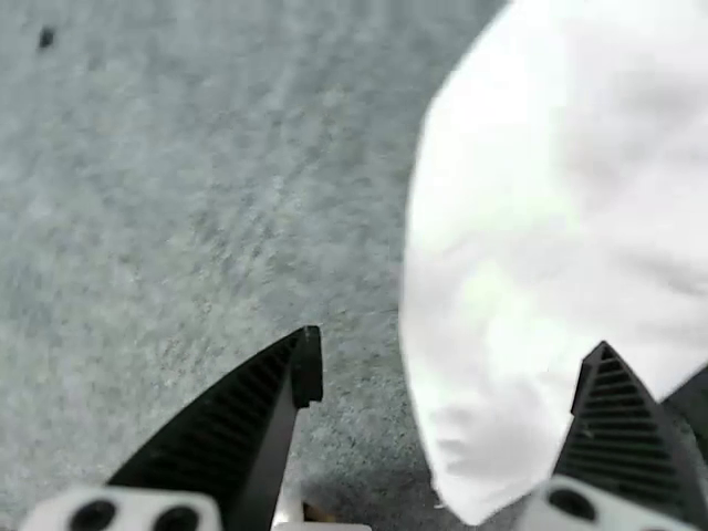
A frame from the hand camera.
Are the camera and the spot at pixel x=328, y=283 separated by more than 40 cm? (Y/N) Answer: N
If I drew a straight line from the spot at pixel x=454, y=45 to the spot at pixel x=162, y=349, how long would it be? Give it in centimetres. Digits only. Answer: 15.5
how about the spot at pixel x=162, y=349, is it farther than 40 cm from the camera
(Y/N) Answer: N
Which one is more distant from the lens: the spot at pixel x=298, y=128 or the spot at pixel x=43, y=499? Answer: spot at pixel x=43, y=499
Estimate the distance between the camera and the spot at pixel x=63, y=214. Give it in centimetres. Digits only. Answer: 18.2
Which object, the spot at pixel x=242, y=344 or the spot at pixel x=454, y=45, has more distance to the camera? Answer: spot at pixel x=242, y=344
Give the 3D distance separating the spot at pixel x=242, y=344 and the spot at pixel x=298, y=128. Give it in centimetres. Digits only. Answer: 8.8
